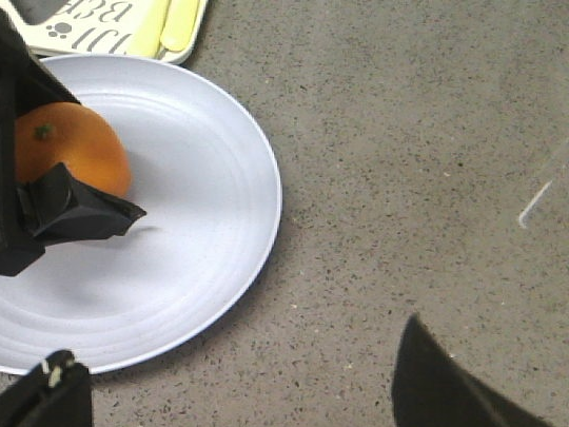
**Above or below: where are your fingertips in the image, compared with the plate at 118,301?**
below

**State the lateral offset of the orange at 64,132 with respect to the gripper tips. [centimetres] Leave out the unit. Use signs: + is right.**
-9.1

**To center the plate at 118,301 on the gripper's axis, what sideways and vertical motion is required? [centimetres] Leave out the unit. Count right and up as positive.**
(-6.6, -6.3)

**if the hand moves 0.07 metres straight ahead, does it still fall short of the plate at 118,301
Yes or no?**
yes

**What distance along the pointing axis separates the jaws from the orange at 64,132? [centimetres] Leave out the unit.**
17.8

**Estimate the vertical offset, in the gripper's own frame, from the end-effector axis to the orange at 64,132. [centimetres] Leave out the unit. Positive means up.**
2.8

